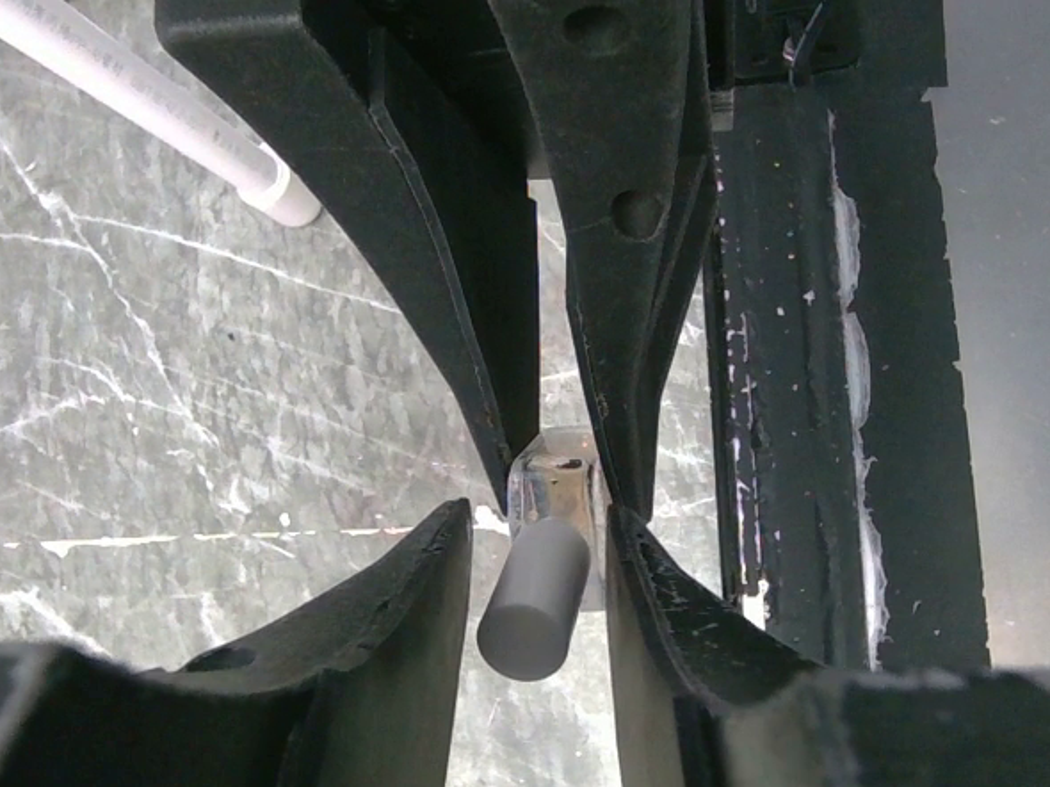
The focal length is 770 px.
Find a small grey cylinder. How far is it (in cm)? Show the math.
Position in the image: (538, 592)
Edges: (499, 584), (577, 615)
Span in the image = √((577 - 499)² + (615 - 584)²) = 84 px
Actual span ≈ 1.4 cm
Depth = focal length × actual span / span in the image = 770 × 1.4 / 84 = 12.8 cm
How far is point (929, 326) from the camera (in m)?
0.391
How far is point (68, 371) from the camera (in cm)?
50.1
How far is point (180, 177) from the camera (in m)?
0.496
